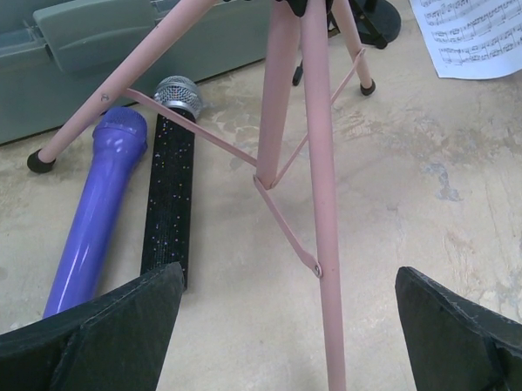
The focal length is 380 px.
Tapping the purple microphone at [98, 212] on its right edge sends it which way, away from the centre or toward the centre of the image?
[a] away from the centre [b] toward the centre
a
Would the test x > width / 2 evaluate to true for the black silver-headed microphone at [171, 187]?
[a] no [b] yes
a
